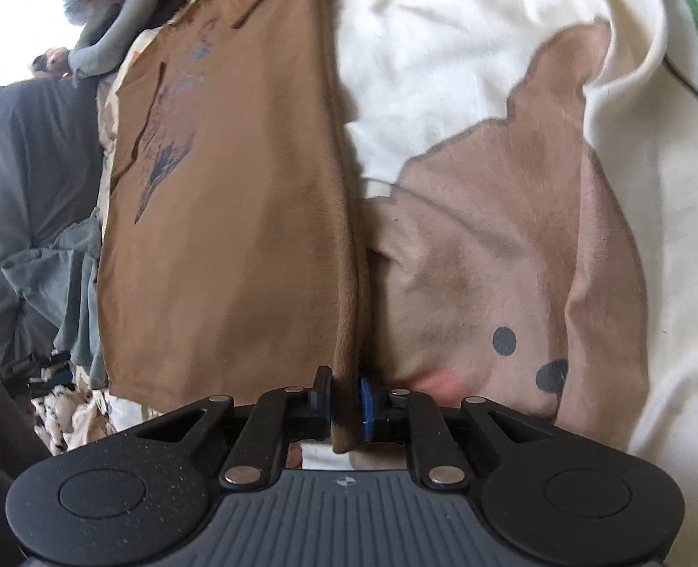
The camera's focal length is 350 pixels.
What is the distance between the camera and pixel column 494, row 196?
approx. 11.7 cm
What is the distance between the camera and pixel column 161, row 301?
approx. 32.1 cm
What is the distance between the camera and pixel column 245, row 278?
approx. 21.1 cm
